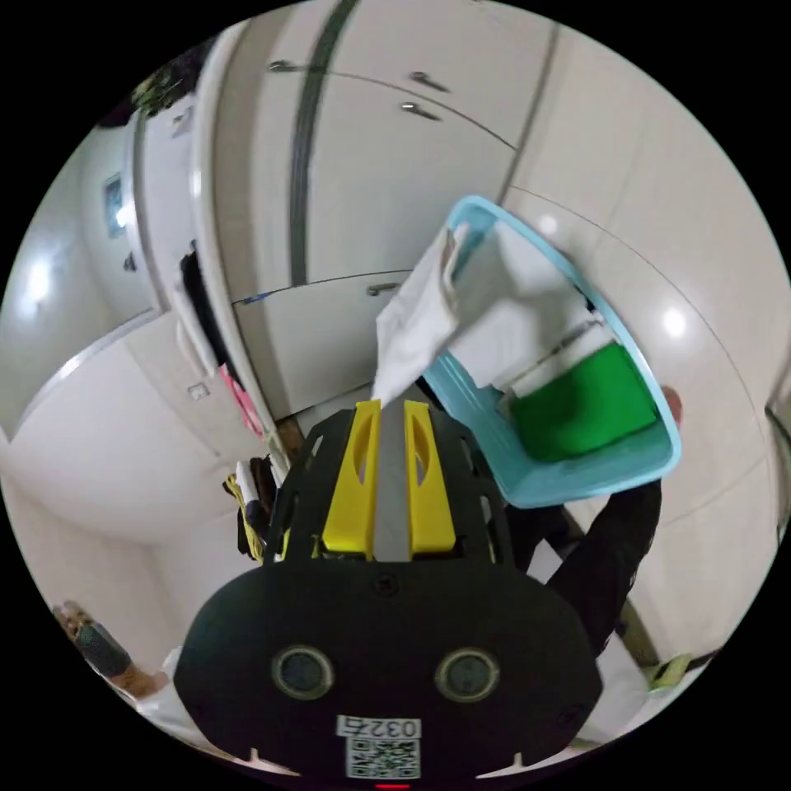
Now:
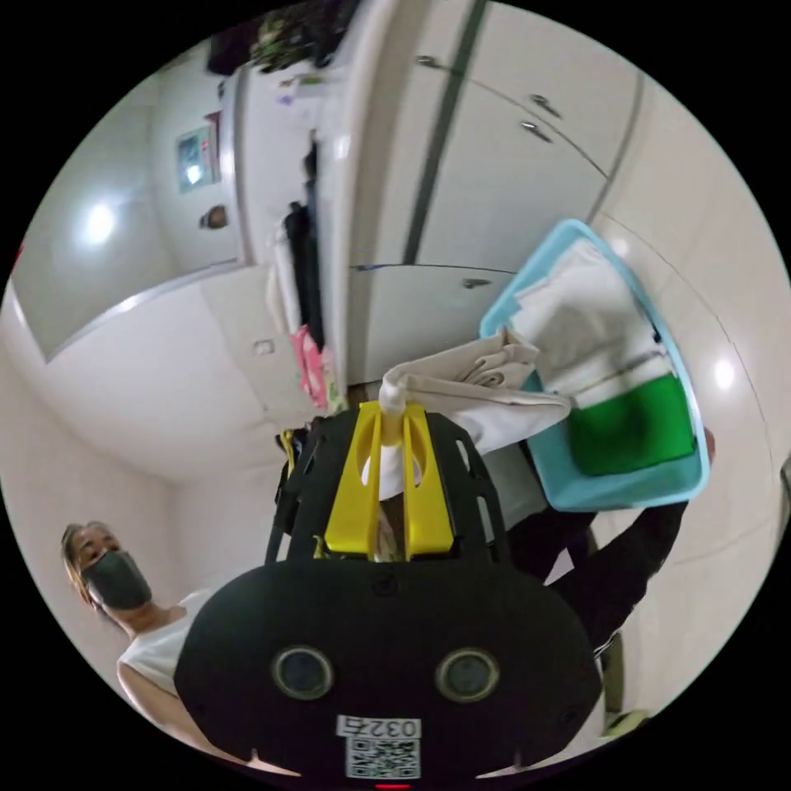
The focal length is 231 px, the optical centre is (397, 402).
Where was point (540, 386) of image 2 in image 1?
[473, 382]
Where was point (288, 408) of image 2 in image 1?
[241, 447]
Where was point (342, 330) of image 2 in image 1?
[247, 369]
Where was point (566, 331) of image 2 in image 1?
[486, 320]
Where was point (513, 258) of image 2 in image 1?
[420, 252]
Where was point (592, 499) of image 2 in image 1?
[553, 489]
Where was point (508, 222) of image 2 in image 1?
[405, 215]
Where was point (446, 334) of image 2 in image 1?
[365, 346]
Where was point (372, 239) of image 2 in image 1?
[251, 268]
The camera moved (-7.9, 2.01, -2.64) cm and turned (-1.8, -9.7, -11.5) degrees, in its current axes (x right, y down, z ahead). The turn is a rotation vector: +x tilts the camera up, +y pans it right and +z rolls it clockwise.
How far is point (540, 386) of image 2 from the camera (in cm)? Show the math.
Same point in image 1: (473, 382)
Lens distortion: too large to triangulate
Depth ≈ 44.0 cm
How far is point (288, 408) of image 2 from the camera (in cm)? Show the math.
Same point in image 1: (241, 447)
Lens distortion: too large to triangulate
Depth ≈ 131.4 cm
